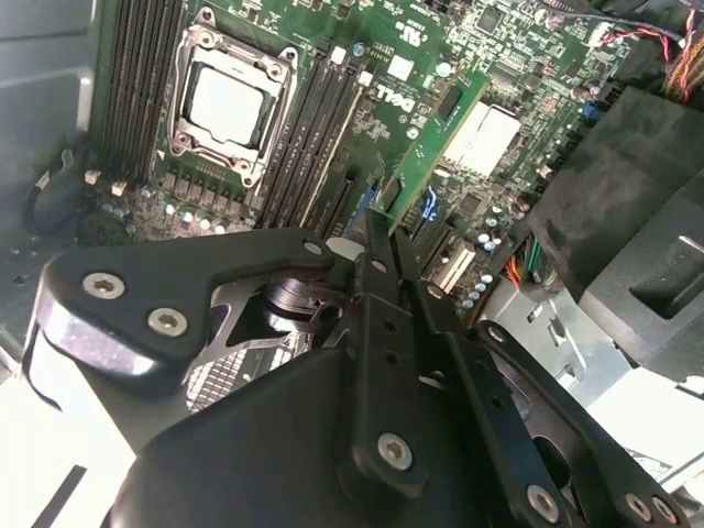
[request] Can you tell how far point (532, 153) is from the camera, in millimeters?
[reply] ~295 millimeters
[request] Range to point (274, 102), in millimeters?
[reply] ~288 millimeters
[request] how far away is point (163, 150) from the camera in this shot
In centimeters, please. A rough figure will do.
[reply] ~32 centimeters
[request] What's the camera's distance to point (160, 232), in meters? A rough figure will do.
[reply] ~0.36 meters
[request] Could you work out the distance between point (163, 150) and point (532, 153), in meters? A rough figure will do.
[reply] ~0.26 meters
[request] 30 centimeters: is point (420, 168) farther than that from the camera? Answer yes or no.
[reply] no
